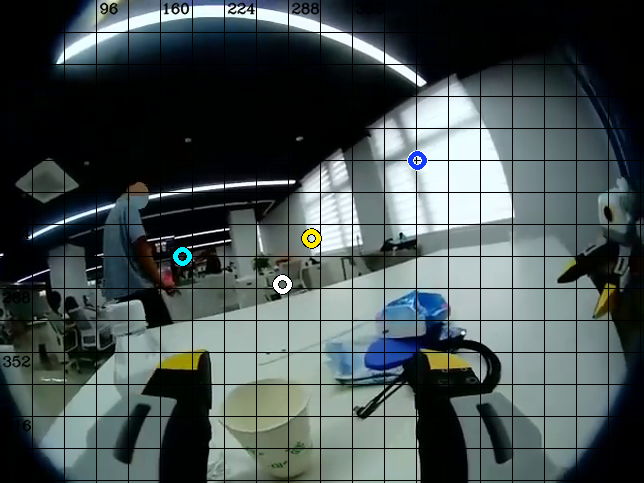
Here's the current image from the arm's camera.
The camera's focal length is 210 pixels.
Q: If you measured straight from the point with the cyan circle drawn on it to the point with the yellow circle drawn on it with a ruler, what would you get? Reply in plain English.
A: Around 3.52 m, point to point.
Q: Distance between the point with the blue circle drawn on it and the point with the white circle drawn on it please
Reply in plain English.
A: 2.51 m or so.
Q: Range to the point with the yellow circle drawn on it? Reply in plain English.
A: Close to 4.98 m.
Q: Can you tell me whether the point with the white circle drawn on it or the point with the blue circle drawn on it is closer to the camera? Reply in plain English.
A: Should be the point with the blue circle drawn on it.
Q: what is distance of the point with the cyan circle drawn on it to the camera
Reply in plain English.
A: Roughly 4.93 m from the viewpoint.
